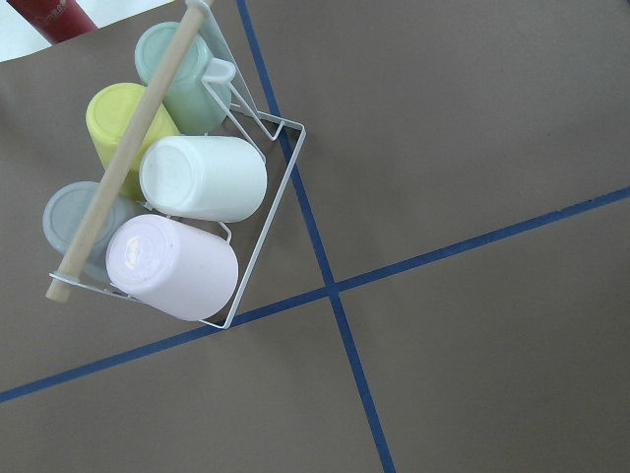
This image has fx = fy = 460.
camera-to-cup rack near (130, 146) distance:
326mm.
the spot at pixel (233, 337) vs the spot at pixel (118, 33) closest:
The spot at pixel (233, 337).
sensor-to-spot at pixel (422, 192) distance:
465mm.
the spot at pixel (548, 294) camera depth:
428mm.
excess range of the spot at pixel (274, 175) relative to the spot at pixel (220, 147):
137mm.
